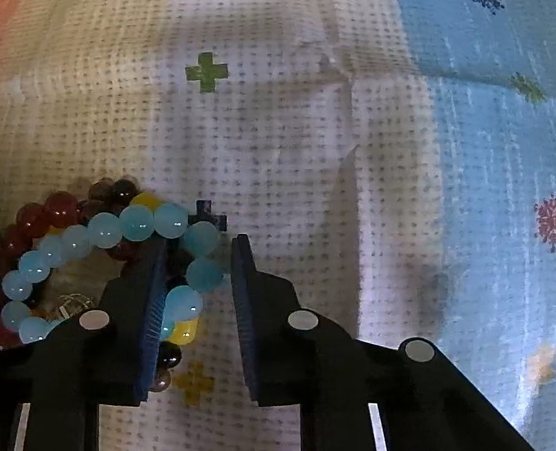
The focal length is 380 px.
pixel (387, 216) camera range: 13 cm.
pixel (387, 216)–pixel (255, 4) distance: 10 cm.
distance from camera to pixel (255, 4): 14 cm.
pixel (305, 150) camera distance: 13 cm.
camera depth of pixel (172, 130): 13 cm.
sensor-to-pixel (389, 112) distance: 13 cm.
pixel (309, 83) camera distance: 13 cm.
